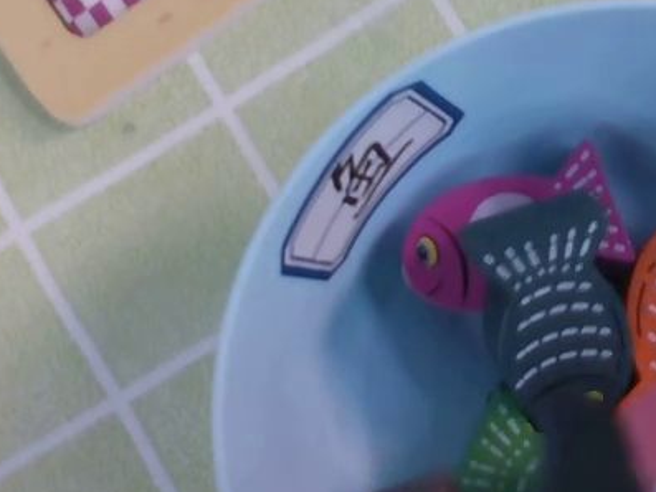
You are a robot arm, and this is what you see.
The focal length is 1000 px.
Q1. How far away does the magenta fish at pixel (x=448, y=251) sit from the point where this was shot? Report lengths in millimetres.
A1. Maybe 179mm.

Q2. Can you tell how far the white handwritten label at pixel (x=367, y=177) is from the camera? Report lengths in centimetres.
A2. About 16.8cm from the camera.

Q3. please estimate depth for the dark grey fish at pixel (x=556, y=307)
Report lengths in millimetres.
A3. 165mm, roughly.

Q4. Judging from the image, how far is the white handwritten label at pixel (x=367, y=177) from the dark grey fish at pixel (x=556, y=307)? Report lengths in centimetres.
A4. Just about 3.8cm.

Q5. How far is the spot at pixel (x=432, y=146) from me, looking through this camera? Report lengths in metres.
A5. The depth is 0.174m.

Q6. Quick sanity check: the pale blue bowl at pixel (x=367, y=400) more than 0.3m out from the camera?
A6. No.

